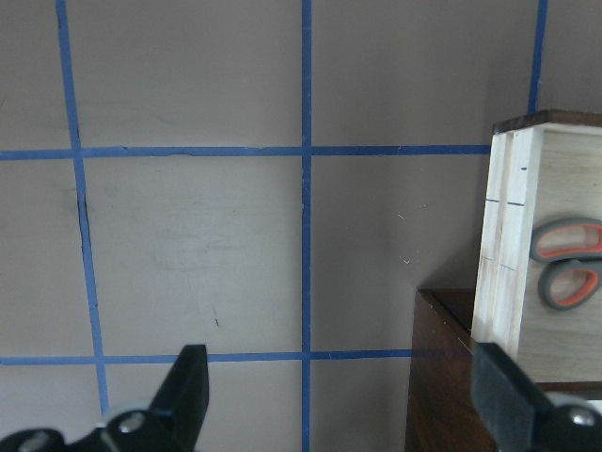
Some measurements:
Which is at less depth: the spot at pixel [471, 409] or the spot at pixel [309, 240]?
The spot at pixel [471, 409]
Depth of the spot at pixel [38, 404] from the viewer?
50.1 centimetres
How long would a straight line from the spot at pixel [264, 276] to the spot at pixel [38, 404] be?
30.2 centimetres
